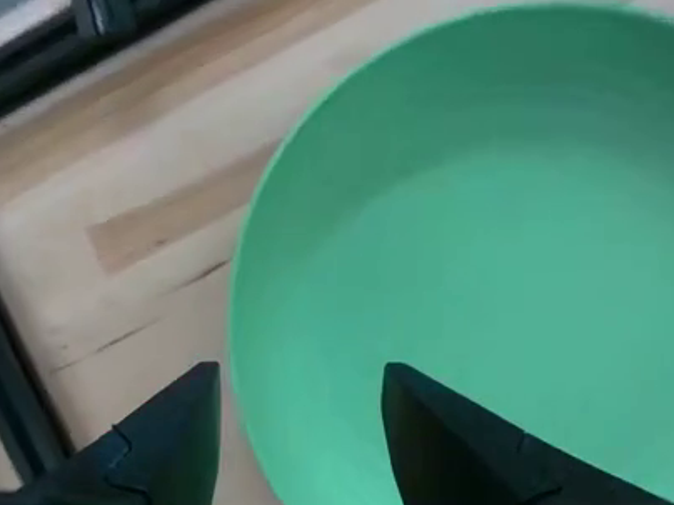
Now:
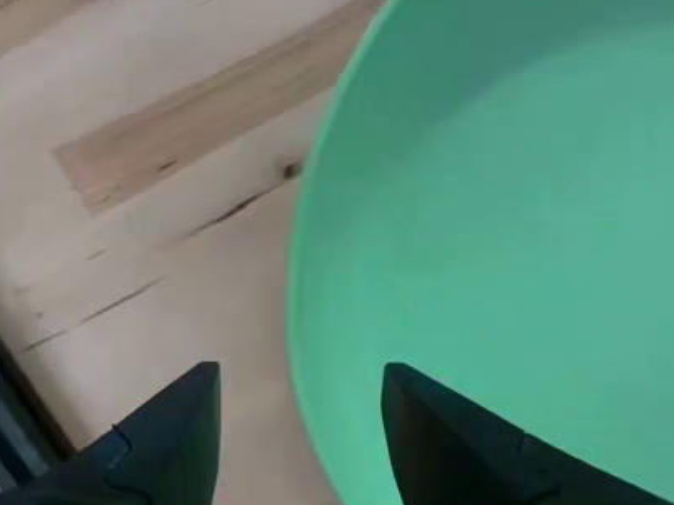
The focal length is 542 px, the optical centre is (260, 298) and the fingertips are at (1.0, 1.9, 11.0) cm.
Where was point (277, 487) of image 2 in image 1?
[235, 499]
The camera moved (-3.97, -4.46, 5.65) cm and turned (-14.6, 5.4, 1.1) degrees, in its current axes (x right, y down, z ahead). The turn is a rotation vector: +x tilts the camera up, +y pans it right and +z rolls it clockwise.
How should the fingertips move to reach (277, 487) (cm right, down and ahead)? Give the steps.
Match in image 1: (235, 499)
Lens distortion: small
Without the rotation = (235, 499) rotated by (14.6, -5.4, -1.1) degrees = (189, 354)
Parallax in y = 354 - 487 = -133 px
Pixels from centre = 354 - 298 = 56 px
Depth = (focal length * move down - pixels from centre * move ahead) / parallax = (542 * (-4.46) - 56 * 5.65) / (-133) = (-2417.32 - 316.4) / (-133) = -2733.72 / (-133) = 20.6 cm
Right of the camera = (x - centre x) * depth / focal length = (277 - 260) * 20.6 / 542 = 0.6 cm
Down from the camera = (y - centre y) * depth / focal length = (487 - 298) * 20.6 / 542 = 7.2 cm
Offset = (right, down, depth) - fingertips = (0.6, 7.2, 20.6) - (1.0, 1.9, 11.0) = (-0.4, 5.3, 9.6) cm
Between the fingers? no
